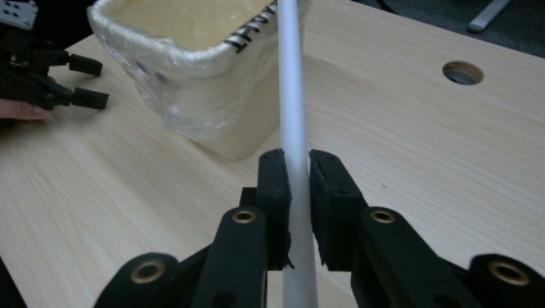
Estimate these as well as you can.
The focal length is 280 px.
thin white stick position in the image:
(292, 96)
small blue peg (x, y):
no small blue peg in view
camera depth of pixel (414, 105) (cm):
34
